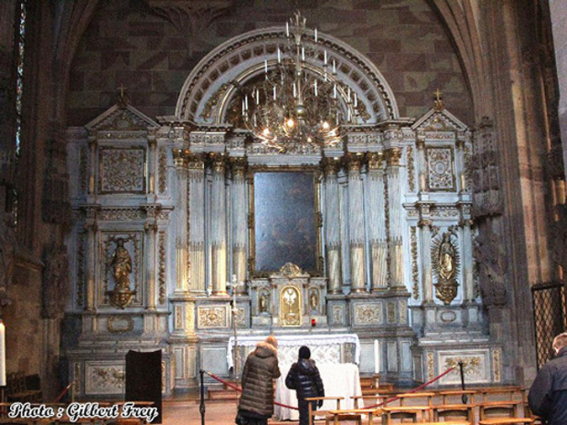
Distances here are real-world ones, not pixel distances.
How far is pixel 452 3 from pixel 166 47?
6.79 m

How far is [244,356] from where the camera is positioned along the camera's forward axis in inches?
616

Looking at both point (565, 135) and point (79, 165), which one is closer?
point (565, 135)

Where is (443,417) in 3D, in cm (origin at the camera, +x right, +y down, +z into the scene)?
(173, 220, 806)

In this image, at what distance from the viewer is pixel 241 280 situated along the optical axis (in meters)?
17.1

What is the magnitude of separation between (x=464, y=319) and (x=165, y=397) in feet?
22.4

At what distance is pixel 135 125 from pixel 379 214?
591cm

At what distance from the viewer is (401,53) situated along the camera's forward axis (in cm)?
1802

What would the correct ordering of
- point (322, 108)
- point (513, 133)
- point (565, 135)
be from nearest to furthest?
1. point (565, 135)
2. point (322, 108)
3. point (513, 133)

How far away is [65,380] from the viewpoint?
50.7ft

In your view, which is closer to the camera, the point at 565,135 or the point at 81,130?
the point at 565,135

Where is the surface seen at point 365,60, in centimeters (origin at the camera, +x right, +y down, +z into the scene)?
(190, -353, 1731)

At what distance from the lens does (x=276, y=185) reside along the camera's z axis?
701 inches

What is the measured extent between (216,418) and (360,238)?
21.6ft

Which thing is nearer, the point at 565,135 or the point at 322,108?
the point at 565,135

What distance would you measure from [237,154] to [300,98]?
19.2 ft

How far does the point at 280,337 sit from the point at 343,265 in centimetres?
274

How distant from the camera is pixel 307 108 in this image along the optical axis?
39.1ft

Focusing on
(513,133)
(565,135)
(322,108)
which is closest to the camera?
(565,135)

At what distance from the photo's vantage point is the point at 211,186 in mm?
17375

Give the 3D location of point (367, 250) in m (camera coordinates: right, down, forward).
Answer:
(1.93, 0.88, 17.23)

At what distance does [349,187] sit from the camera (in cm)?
1742

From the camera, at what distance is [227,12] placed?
17.8 meters
